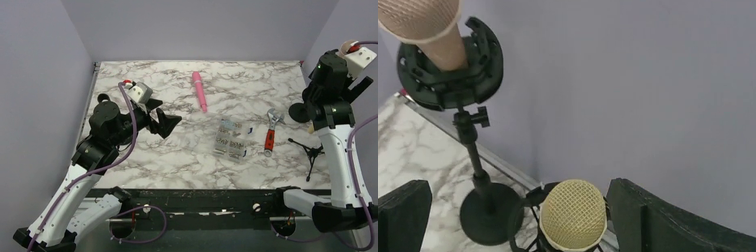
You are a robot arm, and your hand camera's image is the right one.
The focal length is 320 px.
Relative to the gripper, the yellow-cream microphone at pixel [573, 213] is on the right.
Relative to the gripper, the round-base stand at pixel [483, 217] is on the left.
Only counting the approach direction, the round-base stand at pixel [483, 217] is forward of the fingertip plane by 17.0 centimeters.
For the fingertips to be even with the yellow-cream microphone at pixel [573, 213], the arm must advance 2.1 centimeters.
